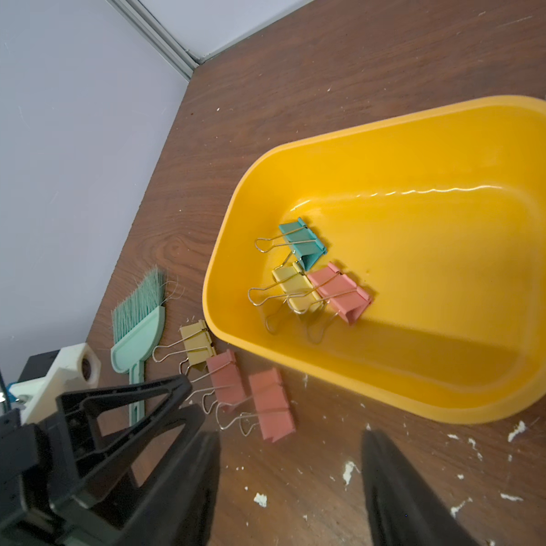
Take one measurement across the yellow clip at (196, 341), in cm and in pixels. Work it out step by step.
True size ~ 5.2 cm
Opposite edges: (191, 323), (205, 366)
Size in the image = sqrt((205 - 191)**2 + (366 - 323)**2) = 45 px
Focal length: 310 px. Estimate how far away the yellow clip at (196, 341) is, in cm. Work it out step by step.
Depth = focal length * true size / size in the image = 310 * 5.2 / 45 = 35.8 cm
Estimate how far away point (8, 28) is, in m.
0.478
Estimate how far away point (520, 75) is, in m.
0.238
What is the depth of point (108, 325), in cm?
52.6
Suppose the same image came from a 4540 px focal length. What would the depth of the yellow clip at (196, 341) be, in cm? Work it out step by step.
Depth = focal length * true size / size in the image = 4540 * 5.2 / 45 = 524.6 cm
